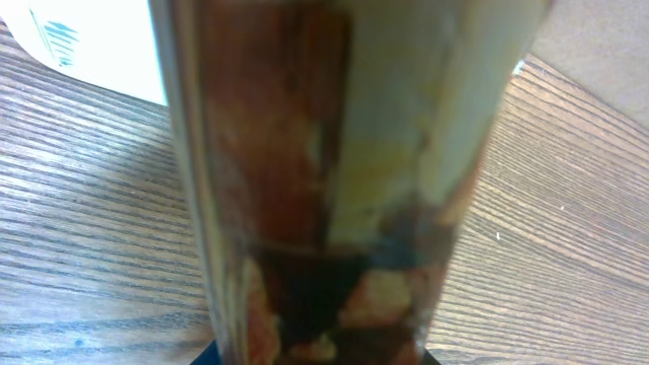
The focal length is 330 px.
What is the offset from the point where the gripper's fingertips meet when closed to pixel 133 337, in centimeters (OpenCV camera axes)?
(-8.5, 3.6, 5.3)

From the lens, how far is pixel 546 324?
256mm

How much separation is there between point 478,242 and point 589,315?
0.467 feet

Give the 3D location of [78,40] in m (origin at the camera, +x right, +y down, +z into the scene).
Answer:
(-0.089, -0.051, 0.119)

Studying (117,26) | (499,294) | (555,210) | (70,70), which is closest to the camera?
(117,26)

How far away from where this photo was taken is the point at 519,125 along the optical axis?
0.27 metres

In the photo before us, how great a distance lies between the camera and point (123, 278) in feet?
0.49

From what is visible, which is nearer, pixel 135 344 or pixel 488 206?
pixel 135 344

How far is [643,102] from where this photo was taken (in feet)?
1.07

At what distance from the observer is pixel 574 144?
29.9 centimetres

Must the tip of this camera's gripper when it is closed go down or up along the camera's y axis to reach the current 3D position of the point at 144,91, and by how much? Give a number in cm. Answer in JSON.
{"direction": "up", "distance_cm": 7.6}

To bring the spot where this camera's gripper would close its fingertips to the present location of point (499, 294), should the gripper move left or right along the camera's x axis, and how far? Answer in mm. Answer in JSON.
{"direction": "right", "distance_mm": 131}

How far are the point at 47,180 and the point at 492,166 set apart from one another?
274mm

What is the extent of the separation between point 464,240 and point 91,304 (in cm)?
22.2

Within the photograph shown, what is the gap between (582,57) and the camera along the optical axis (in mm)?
286

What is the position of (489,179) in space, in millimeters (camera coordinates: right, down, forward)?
(128, -1, 249)

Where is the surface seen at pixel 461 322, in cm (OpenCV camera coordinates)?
(9.6, 9.7, 22.4)

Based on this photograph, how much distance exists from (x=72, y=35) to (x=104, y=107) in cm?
4.2

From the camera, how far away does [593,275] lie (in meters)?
0.29

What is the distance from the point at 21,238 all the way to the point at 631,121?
504 mm

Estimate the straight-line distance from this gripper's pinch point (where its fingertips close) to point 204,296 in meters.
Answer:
0.09

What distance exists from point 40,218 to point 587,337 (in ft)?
1.27

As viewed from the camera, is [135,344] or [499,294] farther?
[499,294]

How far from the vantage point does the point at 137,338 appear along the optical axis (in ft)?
0.49

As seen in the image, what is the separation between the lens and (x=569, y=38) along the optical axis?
273 millimetres

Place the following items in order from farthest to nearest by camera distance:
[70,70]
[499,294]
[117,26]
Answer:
[499,294]
[70,70]
[117,26]
